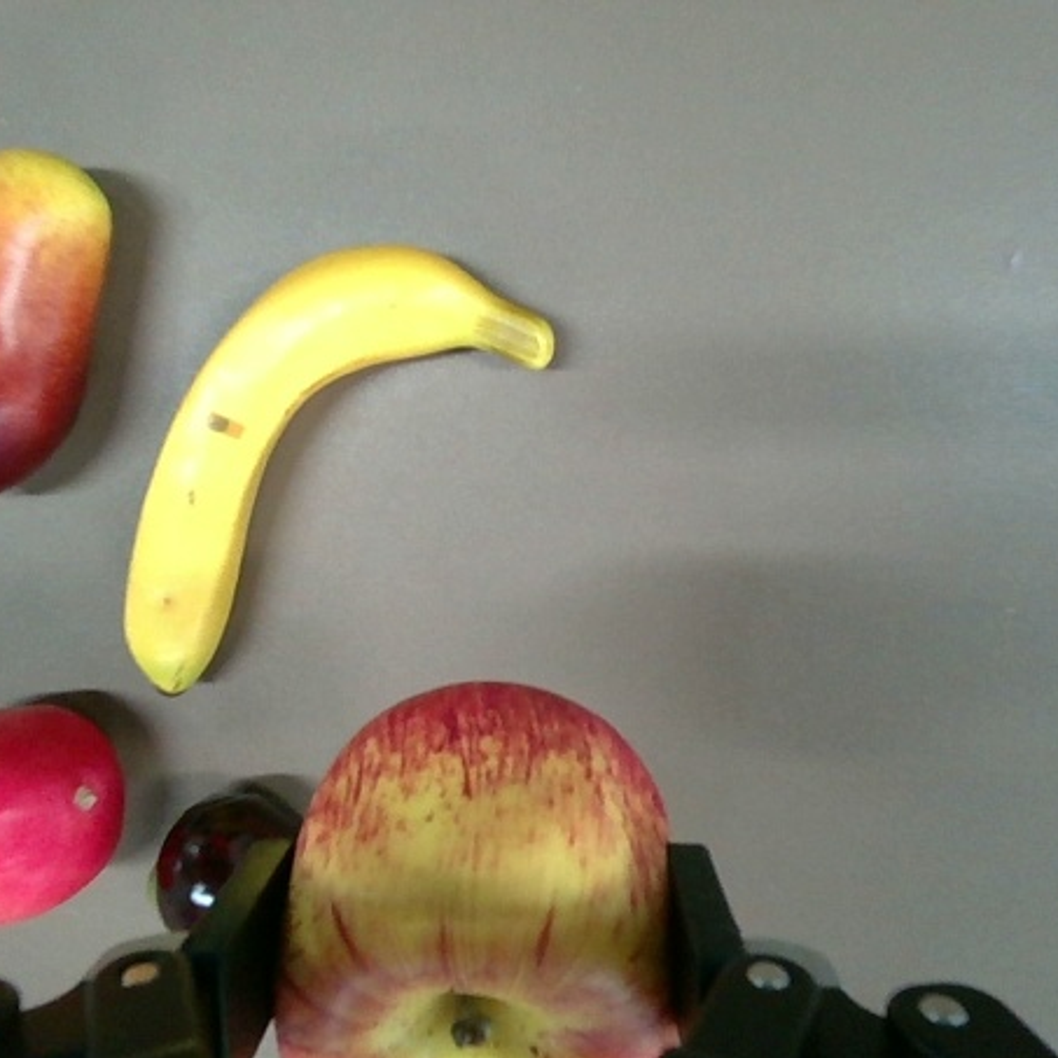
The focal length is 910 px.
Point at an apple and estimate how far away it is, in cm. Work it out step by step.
Location: (472, 963)
Edge pixels: (288, 901), (666, 901)
Size in pixels = 666 - 288 = 378 px
Real size ~ 5.6 cm
Depth = focal length * real size / size in pixels = 910 * 5.6 / 378 = 13.5 cm
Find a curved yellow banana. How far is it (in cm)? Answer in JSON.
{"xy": [370, 304], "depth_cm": 28.5}
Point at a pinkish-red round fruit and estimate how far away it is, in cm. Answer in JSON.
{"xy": [1, 816], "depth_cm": 29.8}
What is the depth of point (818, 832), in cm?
35.0
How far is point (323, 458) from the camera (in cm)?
33.1
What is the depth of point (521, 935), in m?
0.123
